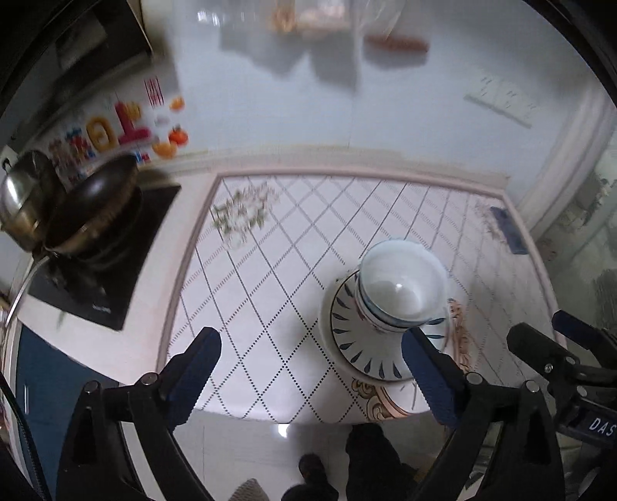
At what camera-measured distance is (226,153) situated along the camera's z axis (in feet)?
1.759

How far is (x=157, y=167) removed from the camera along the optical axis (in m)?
0.544

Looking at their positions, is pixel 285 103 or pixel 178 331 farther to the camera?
pixel 285 103

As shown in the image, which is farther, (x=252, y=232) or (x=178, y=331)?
(x=252, y=232)

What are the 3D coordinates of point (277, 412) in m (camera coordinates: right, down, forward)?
(-0.044, 0.212, 0.278)

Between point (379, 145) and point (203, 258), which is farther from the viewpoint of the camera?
point (379, 145)

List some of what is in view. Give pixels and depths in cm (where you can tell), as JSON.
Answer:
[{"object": "black hob", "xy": [115, 278], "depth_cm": 37.8}, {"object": "steel pot", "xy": [23, 200]}, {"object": "dark wok", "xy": [96, 204]}, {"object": "bowls", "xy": [401, 285], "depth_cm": 30.1}]

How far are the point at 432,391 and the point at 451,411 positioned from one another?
0.055 feet

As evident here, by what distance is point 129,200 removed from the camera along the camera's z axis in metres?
0.366

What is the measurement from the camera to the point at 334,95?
1.338ft

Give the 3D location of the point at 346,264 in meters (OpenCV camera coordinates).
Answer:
(0.066, 0.007, 0.406)

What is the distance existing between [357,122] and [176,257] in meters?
0.485

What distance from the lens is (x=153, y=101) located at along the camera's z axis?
1.232ft

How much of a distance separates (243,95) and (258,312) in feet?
1.458

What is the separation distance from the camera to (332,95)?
409 millimetres

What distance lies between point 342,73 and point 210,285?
483 mm

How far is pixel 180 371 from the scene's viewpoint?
0.074 meters

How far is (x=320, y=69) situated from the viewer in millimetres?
357
